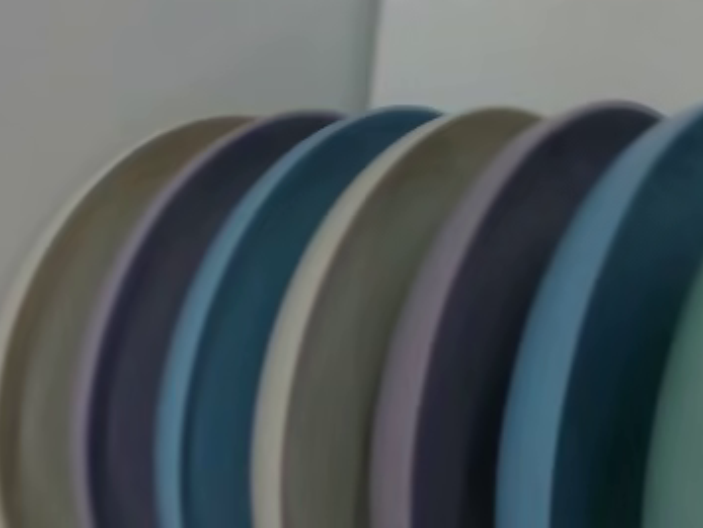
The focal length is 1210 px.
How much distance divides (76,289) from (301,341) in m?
0.113

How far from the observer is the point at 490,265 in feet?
0.987

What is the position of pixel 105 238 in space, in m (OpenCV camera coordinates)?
(-0.078, -0.008, 0.395)

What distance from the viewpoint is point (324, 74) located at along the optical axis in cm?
55.7

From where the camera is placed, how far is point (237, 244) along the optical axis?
33.5cm

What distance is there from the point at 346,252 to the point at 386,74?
0.814 ft

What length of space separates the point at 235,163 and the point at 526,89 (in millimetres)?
175

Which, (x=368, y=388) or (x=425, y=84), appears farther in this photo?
(x=425, y=84)

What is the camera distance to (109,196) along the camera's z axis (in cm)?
39.7

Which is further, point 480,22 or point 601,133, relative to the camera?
point 480,22

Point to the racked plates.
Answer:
(449, 428)

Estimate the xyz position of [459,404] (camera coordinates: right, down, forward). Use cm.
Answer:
(2.6, 3.4, 29.1)

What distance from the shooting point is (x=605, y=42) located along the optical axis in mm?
488

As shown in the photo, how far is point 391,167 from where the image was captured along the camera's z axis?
32.9 centimetres

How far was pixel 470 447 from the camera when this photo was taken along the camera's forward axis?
0.960 feet

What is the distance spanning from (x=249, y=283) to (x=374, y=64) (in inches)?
9.56

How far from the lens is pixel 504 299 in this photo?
0.990 ft
